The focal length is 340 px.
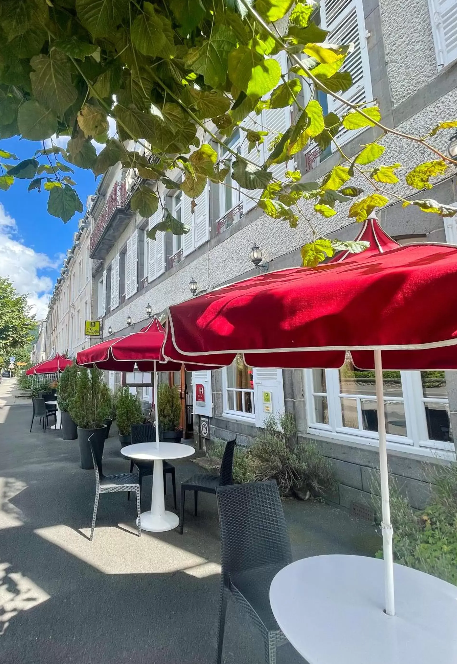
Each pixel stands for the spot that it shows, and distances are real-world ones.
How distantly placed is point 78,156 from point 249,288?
3.79 ft

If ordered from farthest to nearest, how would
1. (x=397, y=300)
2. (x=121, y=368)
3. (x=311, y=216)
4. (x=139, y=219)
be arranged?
(x=139, y=219) → (x=121, y=368) → (x=311, y=216) → (x=397, y=300)

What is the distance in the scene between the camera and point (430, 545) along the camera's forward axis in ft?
9.12

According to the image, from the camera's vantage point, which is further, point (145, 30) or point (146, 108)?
point (146, 108)

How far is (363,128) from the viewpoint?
4.23m

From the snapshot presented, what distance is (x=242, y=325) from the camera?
1413 millimetres

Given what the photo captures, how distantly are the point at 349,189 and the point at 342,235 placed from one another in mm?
2800

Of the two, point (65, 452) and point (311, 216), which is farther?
point (65, 452)

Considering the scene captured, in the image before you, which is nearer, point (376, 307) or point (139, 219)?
point (376, 307)

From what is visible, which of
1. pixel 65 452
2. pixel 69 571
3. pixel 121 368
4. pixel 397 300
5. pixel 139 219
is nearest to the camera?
pixel 397 300

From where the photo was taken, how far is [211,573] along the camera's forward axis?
318 cm

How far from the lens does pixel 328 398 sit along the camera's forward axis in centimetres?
488

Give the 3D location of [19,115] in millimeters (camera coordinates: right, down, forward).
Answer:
(-857, -886, 1393)

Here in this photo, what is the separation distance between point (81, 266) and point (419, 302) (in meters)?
25.2

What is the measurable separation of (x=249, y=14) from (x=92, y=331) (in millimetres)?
16868

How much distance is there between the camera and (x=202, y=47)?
1185 millimetres

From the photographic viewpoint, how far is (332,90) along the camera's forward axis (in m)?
1.49

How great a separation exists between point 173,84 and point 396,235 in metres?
3.09

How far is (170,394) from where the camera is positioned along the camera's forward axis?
8.95m

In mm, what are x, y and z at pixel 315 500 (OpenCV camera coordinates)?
(1158, 2248, 4597)

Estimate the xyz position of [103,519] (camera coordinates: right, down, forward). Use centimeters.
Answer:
(-159, 239, 437)

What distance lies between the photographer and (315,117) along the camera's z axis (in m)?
1.53

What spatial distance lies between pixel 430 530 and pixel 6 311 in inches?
712
